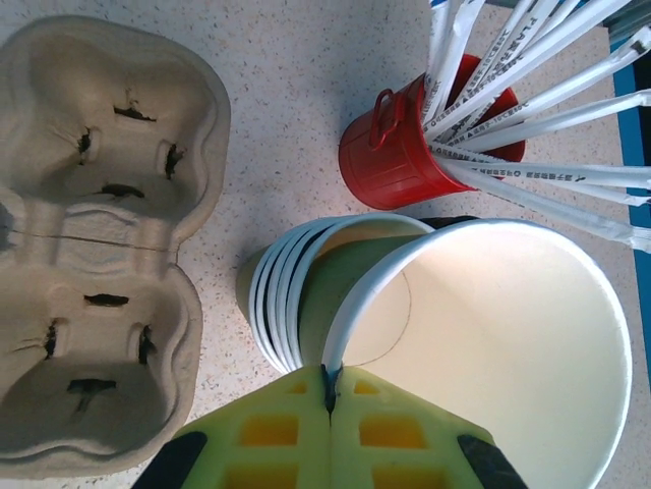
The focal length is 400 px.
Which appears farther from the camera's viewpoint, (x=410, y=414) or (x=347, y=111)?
(x=347, y=111)

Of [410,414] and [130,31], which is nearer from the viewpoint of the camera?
[410,414]

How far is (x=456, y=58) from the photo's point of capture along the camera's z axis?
21.5 centimetres

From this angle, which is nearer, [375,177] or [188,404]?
[188,404]

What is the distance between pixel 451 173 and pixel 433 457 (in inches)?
9.22

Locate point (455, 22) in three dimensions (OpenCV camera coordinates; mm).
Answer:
(58, -98, 174)

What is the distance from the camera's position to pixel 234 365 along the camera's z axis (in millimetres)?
306

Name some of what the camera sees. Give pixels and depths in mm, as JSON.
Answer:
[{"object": "carrier", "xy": [102, 234], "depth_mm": 185}]

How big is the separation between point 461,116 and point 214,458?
0.278 m

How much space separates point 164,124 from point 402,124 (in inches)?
5.91

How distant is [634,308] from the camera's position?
52.9 centimetres

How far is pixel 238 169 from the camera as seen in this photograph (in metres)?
0.315

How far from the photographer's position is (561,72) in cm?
49.2

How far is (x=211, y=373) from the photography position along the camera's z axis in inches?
11.74

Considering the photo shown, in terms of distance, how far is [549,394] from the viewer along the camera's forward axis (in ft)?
0.410

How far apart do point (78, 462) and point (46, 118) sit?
16.2 centimetres

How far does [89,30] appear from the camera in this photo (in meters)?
0.189

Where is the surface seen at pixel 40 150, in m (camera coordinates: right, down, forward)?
(-0.138, -0.045, 0.189)
